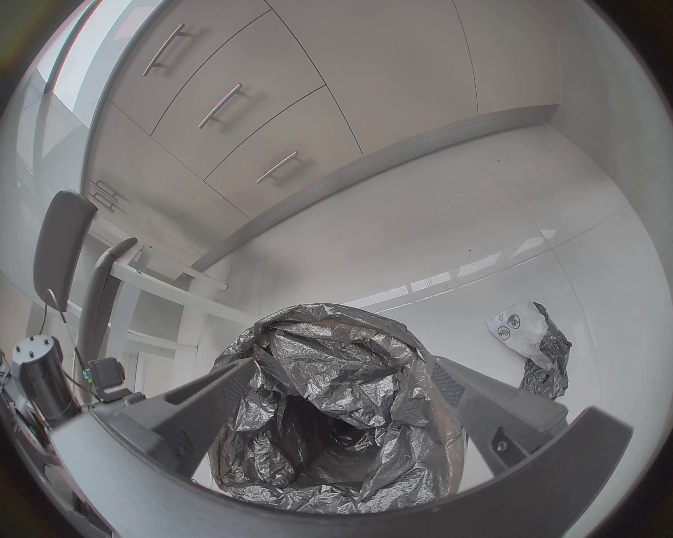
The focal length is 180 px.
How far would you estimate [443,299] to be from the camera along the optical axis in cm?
32.8

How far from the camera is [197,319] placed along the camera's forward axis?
0.764 meters

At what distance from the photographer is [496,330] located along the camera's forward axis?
9.94 inches

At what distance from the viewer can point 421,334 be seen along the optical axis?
0.322 meters

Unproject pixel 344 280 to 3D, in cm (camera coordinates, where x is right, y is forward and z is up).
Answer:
(1.9, 46.3, -2.7)

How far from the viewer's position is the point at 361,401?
0.399ft

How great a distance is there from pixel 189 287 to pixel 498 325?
145.8 cm

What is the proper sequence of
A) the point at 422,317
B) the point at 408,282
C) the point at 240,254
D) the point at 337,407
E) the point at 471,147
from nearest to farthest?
the point at 337,407 < the point at 422,317 < the point at 408,282 < the point at 471,147 < the point at 240,254

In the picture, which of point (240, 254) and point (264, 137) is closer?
point (264, 137)

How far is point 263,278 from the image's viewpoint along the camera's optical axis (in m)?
0.630

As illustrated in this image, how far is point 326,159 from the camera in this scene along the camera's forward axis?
1.570 ft

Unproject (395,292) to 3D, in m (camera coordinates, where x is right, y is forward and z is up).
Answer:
(0.129, 0.385, -0.050)

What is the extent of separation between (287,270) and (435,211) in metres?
0.469

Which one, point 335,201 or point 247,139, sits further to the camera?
point 335,201

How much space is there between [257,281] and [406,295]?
0.515 meters

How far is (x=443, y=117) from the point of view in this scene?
36.5 cm

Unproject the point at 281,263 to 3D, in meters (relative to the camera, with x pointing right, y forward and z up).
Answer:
(-0.188, 0.613, 0.020)

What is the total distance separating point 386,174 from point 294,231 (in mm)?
385

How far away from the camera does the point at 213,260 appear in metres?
0.893

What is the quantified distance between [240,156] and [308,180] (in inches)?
8.54

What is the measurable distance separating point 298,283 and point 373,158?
46.2 cm

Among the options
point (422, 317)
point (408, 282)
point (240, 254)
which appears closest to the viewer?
point (422, 317)

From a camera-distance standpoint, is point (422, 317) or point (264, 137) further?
point (264, 137)
